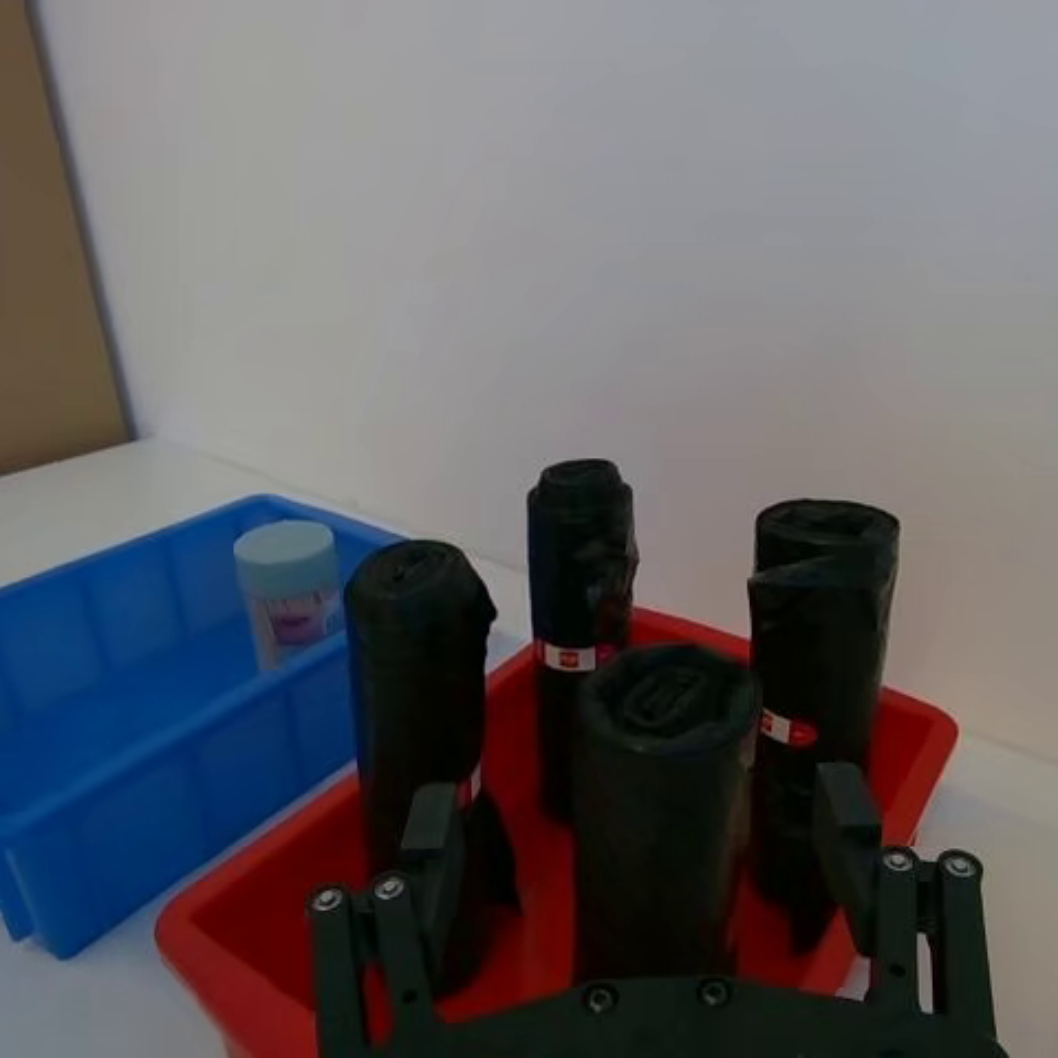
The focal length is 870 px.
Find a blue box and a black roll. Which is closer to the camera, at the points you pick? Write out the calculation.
Blue box: at (104, 737), depth ≈ 42.8 cm
Black roll: at (668, 715), depth ≈ 19.7 cm
Comparison: 19.7 < 42.8
Closer: black roll
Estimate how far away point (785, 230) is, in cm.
41.2
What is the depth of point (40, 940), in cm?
31.7
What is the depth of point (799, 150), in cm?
39.5
